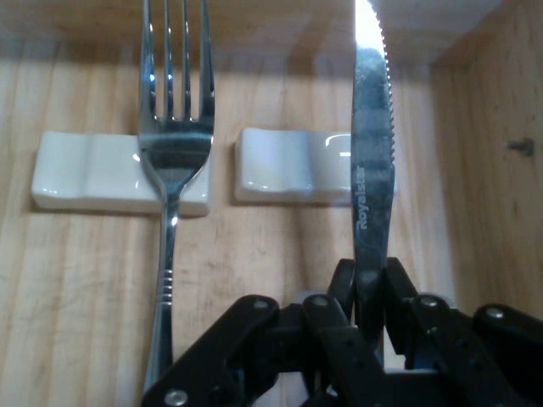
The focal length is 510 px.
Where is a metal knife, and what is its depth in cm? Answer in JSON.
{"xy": [372, 131], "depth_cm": 17.4}
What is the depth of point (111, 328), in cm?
21.9
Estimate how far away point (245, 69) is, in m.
0.27
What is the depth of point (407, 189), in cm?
25.7
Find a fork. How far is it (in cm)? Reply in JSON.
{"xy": [174, 144], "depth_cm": 22.3}
